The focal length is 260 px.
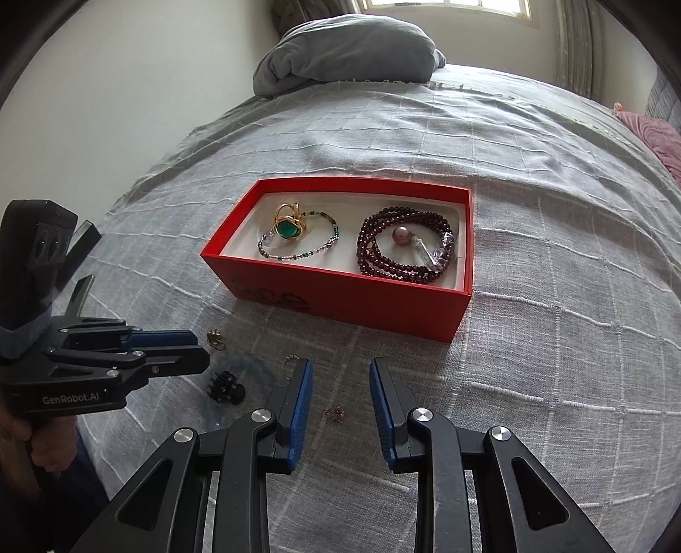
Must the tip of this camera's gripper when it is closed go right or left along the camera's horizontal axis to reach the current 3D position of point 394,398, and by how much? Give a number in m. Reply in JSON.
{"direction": "right", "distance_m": 0.018}

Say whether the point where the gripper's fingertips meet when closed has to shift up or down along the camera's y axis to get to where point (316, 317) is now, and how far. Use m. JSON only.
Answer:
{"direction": "up", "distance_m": 0.024}

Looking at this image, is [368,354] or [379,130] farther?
[379,130]

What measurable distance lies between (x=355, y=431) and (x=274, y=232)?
0.501 feet

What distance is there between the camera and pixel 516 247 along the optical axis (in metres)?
0.186

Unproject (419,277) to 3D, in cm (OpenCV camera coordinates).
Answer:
(4.3, -1.2, 14.2)

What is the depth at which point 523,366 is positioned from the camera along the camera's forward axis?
0.446 ft

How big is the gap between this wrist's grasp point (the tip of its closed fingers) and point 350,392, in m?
0.035

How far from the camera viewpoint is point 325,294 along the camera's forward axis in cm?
15.7

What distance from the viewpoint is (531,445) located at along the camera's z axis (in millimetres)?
109

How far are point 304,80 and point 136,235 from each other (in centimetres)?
65.2

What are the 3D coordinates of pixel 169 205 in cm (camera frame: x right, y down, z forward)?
(-31.2, -16.9, 37.6)

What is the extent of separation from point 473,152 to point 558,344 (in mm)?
263

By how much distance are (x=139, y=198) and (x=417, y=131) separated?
0.627 meters

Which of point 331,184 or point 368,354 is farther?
point 331,184

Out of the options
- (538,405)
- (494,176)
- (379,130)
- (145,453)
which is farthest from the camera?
(379,130)

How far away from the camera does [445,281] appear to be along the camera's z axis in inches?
5.48

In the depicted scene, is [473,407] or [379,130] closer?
[473,407]

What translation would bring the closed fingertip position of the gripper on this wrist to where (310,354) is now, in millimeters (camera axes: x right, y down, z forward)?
(-22, 1, 45)

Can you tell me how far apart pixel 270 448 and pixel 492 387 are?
0.131 metres

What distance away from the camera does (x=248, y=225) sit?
203 mm

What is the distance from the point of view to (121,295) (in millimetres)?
274

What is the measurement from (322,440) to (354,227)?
0.464 feet

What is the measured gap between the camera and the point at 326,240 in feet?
0.584

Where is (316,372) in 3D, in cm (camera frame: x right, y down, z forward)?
(-1.7, 4.8, 16.7)

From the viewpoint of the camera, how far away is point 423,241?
0.160m

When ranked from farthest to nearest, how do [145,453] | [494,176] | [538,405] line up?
[494,176], [145,453], [538,405]
